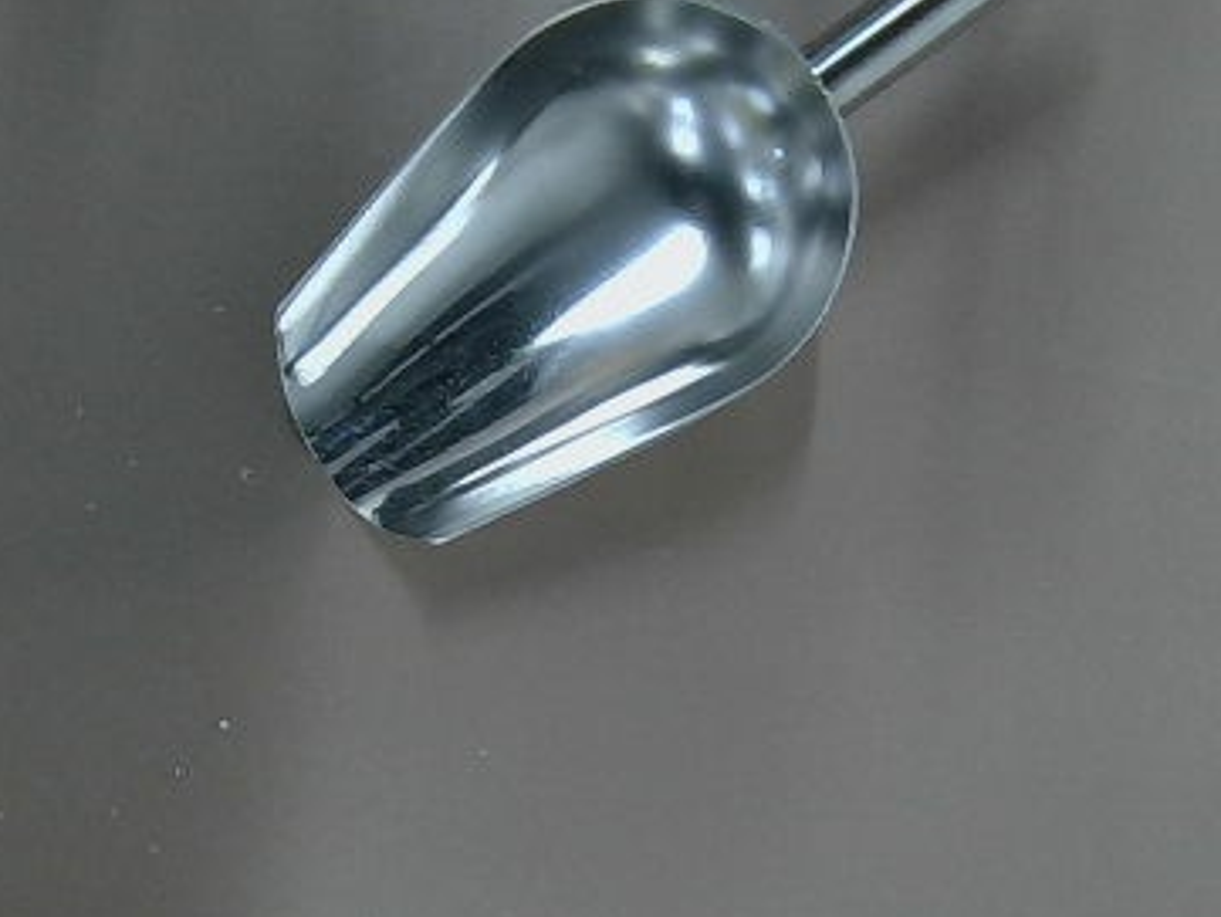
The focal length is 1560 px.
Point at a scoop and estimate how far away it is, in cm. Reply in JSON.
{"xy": [573, 252], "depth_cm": 37.5}
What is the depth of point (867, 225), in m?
0.405
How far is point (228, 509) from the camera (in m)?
0.396
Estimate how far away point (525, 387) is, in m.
0.378
